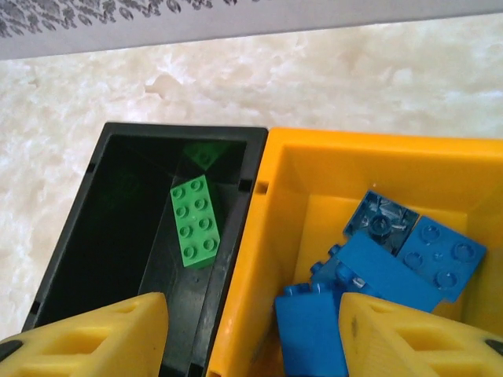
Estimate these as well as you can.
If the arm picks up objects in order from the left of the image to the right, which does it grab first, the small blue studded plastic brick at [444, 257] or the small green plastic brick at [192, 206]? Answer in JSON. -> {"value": "the small green plastic brick"}
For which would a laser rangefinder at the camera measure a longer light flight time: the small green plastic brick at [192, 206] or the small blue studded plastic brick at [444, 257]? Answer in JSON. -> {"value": "the small green plastic brick"}
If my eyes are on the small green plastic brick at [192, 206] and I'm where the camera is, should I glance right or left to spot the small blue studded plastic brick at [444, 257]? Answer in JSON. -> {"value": "right"}
